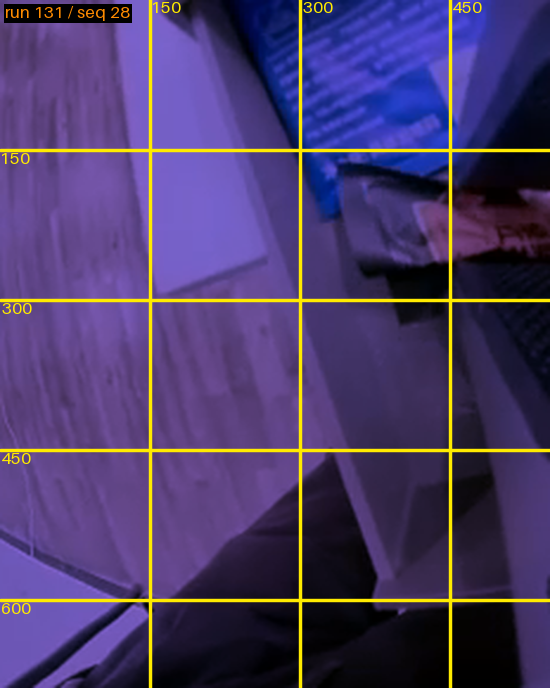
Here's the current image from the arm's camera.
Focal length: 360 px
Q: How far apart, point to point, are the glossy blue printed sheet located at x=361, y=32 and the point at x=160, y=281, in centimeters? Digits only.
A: 14.0
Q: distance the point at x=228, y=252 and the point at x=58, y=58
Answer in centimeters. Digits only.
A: 209.3
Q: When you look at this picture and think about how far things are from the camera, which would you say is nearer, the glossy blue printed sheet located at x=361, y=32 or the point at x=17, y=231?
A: glossy blue printed sheet located at x=361, y=32
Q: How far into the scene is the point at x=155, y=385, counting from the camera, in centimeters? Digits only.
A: 125.2
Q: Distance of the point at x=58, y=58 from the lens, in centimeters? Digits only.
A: 127.2
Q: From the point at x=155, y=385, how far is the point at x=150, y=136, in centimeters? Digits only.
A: 117.6
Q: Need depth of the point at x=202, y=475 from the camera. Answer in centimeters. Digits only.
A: 122.9
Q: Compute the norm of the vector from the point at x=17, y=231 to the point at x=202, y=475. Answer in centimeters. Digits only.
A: 150.4
